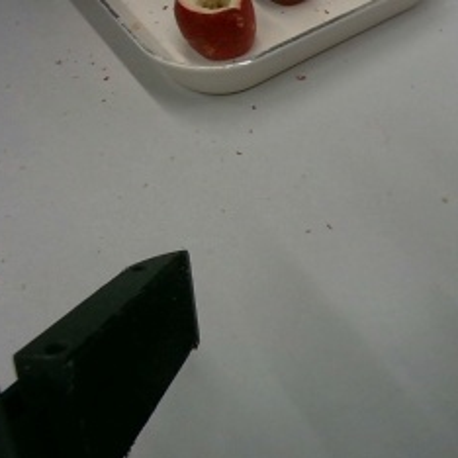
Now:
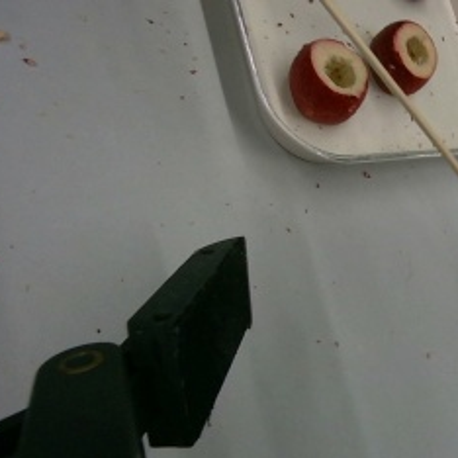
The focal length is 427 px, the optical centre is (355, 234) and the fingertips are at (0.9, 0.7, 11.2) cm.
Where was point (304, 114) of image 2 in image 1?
[209, 57]
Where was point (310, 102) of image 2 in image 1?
[201, 39]
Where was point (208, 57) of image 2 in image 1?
[114, 62]
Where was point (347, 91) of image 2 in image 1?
[225, 8]
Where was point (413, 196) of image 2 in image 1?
[362, 72]
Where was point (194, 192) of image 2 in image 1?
[139, 162]
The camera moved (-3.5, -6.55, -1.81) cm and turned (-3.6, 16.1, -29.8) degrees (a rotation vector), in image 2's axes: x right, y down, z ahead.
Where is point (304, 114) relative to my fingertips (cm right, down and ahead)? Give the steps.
Match in image 1: (209, 57)
Lens distortion: small
Corrected for the turn = (209, 57) rotated by (3.6, -16.1, 29.8) degrees = (195, -87)
Disparity in y = -87 - 114 = -201 px
Pixels from centre = -87 - 234 = -321 px
Depth = (focal length · move down - pixels from centre · move ahead) / disparity = (427 · (-6.55) - (-321) · (-1.81)) / (-201) = (-2796.85 - 581.01) / (-201) = -3377.86 / (-201) = 16.8 cm
Right of the camera = (x - centre x) · depth / focal length = (304 - 355) · 16.8 / 427 = -2.0 cm
Down from the camera = (y - centre y) · depth / focal length = (114 - 234) · 16.8 / 427 = -4.7 cm
Offset = (right, down, depth) - fingertips = (-2.0, -4.7, 16.8) - (0.9, 0.7, 11.2) = (-2.9, -5.4, 5.6) cm
Would the fingertips close on that exact spot? no
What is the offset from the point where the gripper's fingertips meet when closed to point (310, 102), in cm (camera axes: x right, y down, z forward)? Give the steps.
Match in image 1: (201, 39)
Lens distortion: small
Corrected for the turn = (201, 39) rotated by (3.6, -16.1, 29.8) degrees = (197, -112)
Disparity in y = -112 - 102 = -214 px
Pixels from centre = -112 - 234 = -346 px
Depth = (focal length · move down - pixels from centre · move ahead) / disparity = (427 · (-6.55) - (-346) · (-1.81)) / (-214) = (-2796.85 - 626.26) / (-214) = -3423.11 / (-214) = 16.0 cm
Right of the camera = (x - centre x) · depth / focal length = (310 - 355) · 16.0 / 427 = -1.7 cm
Down from the camera = (y - centre y) · depth / focal length = (102 - 234) · 16.0 / 427 = -4.9 cm
Offset = (right, down, depth) - fingertips = (-1.7, -4.9, 16.0) - (0.9, 0.7, 11.2) = (-2.6, -5.6, 4.8) cm
Would the fingertips close on that exact spot? no
